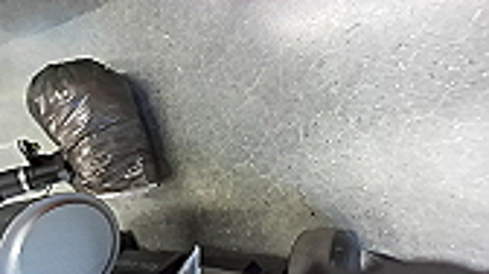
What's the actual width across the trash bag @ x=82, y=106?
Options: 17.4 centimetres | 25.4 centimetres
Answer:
17.4 centimetres
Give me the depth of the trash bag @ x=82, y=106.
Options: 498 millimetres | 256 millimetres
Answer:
498 millimetres
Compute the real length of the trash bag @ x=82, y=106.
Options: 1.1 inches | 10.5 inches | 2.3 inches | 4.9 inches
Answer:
10.5 inches
